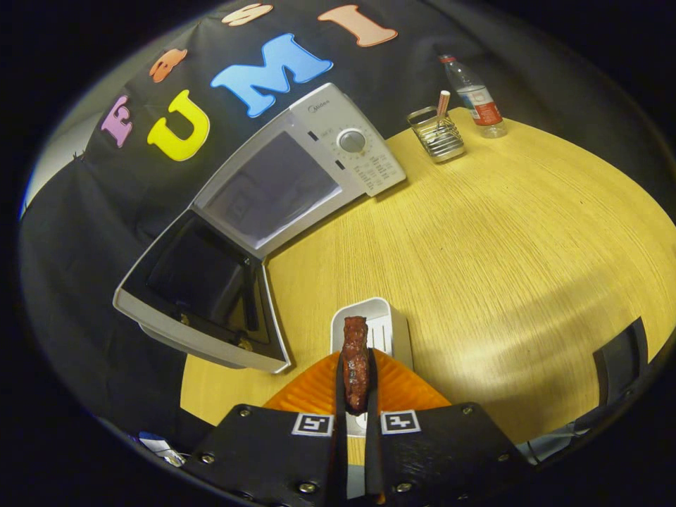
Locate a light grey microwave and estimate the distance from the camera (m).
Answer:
(322,133), 0.292 m

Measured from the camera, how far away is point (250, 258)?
466 mm

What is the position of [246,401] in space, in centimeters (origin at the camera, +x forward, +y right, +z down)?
(28.5, -16.2, 27.9)

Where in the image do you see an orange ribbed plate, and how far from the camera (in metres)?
(402, 391), 0.086 metres

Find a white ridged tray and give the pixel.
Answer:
(386, 320)

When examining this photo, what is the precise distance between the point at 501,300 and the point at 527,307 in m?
0.027

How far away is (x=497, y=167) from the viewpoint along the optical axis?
261 mm

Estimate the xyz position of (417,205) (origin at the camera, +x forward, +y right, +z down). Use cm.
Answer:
(32.0, 11.7, -8.2)

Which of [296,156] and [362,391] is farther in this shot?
[296,156]

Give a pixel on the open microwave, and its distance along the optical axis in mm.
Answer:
[293, 176], 387 mm

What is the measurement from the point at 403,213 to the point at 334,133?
17.2 centimetres

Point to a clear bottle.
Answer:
(476, 98)

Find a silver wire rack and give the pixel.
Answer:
(436, 133)

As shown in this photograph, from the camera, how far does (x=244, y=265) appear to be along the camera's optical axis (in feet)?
1.402

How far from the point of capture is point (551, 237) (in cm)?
15.9

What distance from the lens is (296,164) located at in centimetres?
36.4

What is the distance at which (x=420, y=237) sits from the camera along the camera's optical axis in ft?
0.916

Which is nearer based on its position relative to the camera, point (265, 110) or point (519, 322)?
point (519, 322)

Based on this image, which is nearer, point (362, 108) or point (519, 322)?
point (519, 322)

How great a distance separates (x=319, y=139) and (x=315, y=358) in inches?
14.15

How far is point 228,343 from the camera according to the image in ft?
0.701

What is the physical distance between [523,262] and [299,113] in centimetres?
34.4

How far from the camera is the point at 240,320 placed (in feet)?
0.930
